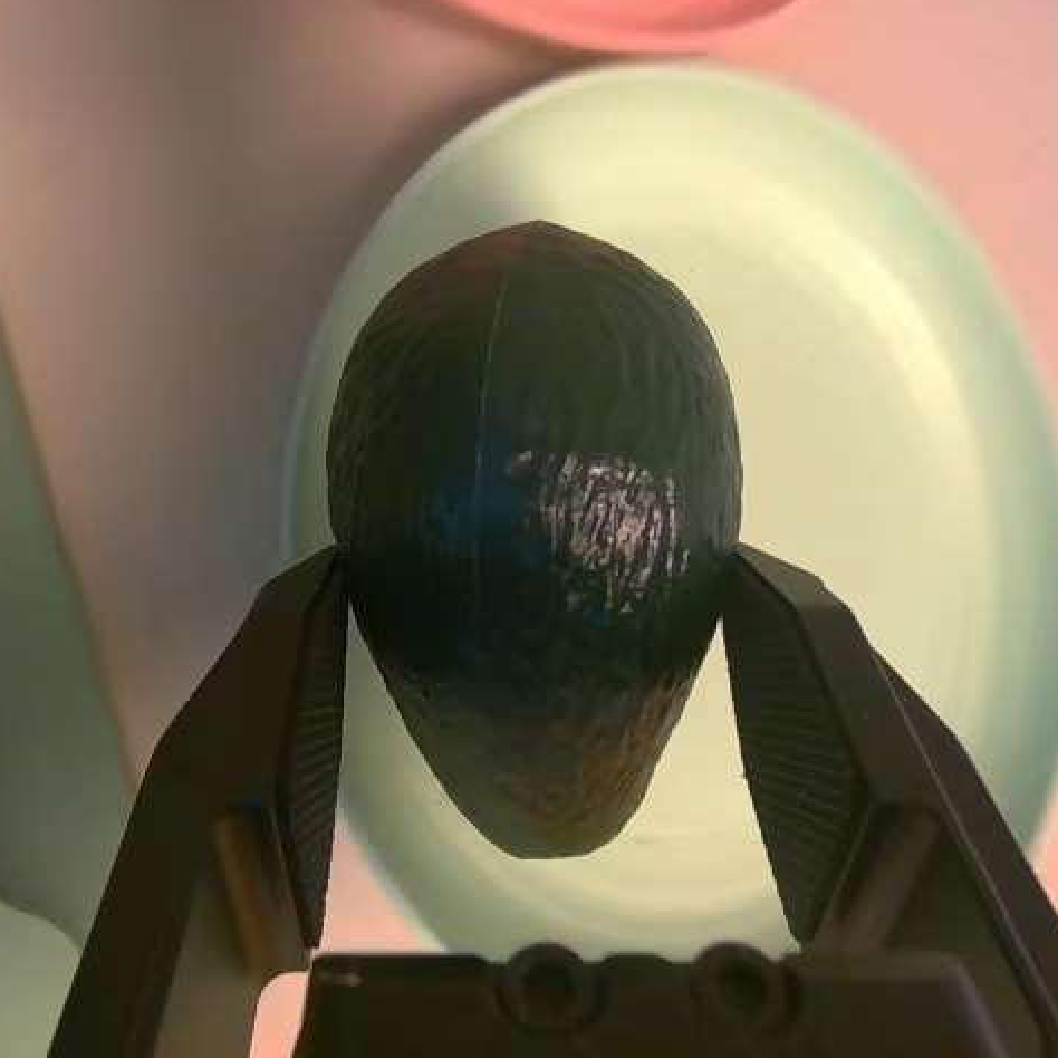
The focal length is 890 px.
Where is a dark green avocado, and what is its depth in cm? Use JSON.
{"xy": [539, 534], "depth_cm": 9.7}
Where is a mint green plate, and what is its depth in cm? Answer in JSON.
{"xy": [878, 436], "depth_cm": 21.3}
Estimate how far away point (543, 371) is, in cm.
9.8
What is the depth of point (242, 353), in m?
0.161
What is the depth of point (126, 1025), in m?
0.061
